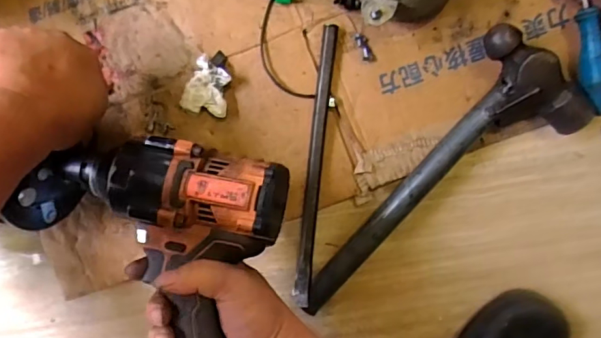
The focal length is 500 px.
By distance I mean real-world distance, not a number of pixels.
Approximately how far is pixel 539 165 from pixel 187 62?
0.361 metres

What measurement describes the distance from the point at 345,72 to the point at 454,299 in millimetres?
254

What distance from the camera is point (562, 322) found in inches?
18.19

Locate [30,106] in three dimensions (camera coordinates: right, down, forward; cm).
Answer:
(-17.9, -4.1, 33.0)

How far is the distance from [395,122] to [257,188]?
0.183 metres

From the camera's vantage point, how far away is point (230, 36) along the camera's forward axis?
483 millimetres

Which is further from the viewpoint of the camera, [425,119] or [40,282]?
[40,282]

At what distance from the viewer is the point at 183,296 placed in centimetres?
36.6

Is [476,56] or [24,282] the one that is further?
[24,282]

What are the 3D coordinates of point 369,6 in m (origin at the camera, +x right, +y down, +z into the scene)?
(0.058, -0.135, 0.414)

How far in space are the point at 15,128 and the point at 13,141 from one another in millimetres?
12

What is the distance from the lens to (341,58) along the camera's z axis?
0.480m

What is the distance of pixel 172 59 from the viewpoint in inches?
19.33

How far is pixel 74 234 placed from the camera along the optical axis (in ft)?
1.676

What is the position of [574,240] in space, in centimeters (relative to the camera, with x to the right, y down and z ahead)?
(27.2, 7.1, 49.3)

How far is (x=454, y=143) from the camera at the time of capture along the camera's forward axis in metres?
0.454

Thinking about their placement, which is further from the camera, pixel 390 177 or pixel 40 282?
pixel 40 282

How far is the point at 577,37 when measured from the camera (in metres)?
0.458

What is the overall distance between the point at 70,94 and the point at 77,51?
4.2cm

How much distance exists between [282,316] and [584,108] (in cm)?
31.5

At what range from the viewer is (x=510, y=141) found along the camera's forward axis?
19.12 inches
